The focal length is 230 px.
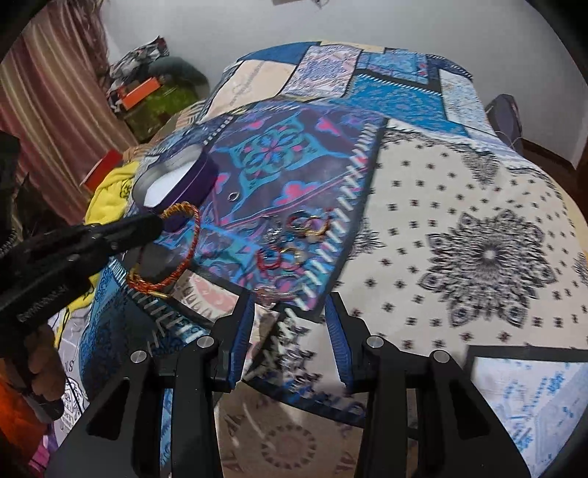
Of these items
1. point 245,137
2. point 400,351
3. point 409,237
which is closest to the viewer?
point 400,351

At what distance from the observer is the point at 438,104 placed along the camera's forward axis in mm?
337

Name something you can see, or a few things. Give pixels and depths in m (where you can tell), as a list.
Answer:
- patchwork bedspread [459, 206]: 0.145 m
- curtain [55, 96]

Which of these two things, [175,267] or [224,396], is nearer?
[224,396]

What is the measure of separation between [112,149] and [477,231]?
2038 millimetres

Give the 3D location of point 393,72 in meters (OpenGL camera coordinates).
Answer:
(0.269, 0.428, -0.401)

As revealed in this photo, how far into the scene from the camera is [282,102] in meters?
0.282

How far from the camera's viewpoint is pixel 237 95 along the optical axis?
0.481 metres

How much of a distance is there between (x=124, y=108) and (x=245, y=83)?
1.322 meters

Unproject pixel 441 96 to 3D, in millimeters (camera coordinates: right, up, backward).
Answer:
(357, 336, -346)

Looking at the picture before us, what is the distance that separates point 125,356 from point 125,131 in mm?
1890

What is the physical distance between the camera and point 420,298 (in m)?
0.124

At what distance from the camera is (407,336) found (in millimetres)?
110

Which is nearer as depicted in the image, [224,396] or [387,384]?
[387,384]

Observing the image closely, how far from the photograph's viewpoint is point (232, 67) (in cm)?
52.2

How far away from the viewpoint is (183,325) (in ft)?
0.455

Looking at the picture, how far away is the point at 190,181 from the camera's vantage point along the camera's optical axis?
0.634 ft

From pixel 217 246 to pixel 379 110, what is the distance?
37.0 cm
